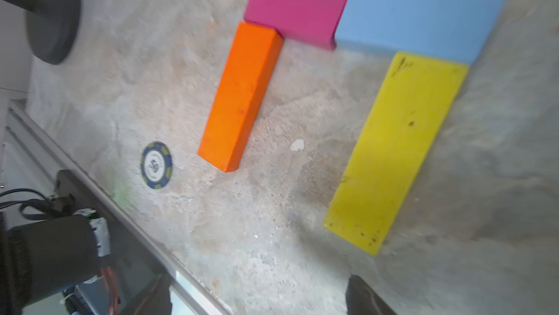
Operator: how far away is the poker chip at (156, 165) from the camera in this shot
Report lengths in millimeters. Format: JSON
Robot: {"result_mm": 206}
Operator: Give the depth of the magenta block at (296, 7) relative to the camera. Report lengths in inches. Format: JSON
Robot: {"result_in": 5.1}
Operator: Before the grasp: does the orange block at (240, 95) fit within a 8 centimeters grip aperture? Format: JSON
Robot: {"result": true}
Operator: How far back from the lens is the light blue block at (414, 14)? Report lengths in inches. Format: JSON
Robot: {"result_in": 4.0}
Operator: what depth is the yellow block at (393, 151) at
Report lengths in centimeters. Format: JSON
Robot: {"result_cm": 10.8}
